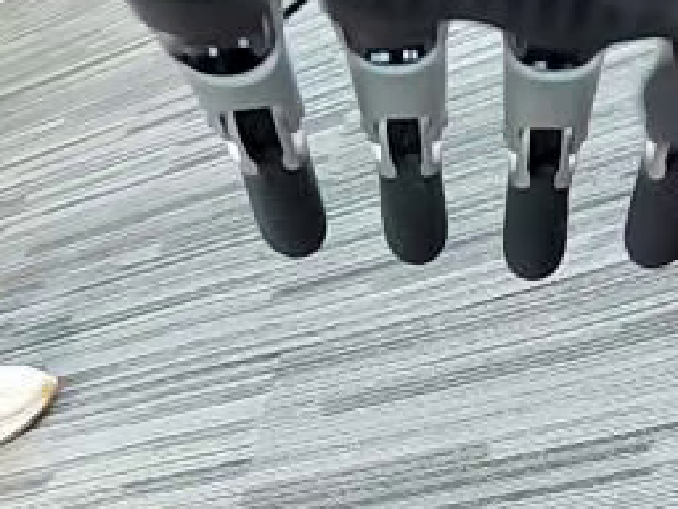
(1) Find the distance between the spot at (19,221) and the camera. Answer in centimeters.
Solution: ~117.5 cm
(2) Estimate depth: the spot at (528,75). Answer in centimeters.
Solution: ~14.8 cm
(3) Please determine how far apart the spot at (19,221) and the spot at (623,277) are. Answer in centimeters.
Solution: ~82.4 cm
(4) Tell me the distance from the camera to the spot at (88,163). Answer in centimeters.
Solution: ~123.6 cm
(5) What depth would a depth sensor at the camera report for the spot at (67,67) (centimeters)?
Solution: ~161.6 cm
(6) Distance of the spot at (528,75) relative to the spot at (613,144) (centimeters)?
Solution: ~65.5 cm
(7) Which object lies further away from the lens, the spot at (613,144) or the spot at (623,277)?
Solution: the spot at (613,144)
